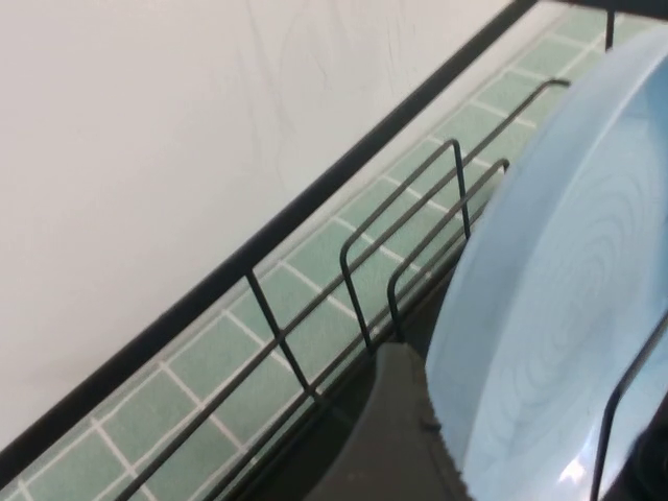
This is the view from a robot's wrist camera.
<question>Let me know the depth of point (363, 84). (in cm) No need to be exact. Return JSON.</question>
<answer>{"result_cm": 44}</answer>
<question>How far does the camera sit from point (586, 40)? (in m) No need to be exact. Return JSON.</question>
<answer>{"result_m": 0.50}</answer>
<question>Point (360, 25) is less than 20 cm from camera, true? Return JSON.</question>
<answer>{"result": false}</answer>
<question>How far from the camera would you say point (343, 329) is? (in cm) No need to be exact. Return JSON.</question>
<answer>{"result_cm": 38}</answer>
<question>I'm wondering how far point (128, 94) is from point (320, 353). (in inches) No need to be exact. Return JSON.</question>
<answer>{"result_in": 7}</answer>
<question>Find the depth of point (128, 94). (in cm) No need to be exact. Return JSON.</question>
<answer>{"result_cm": 33}</answer>
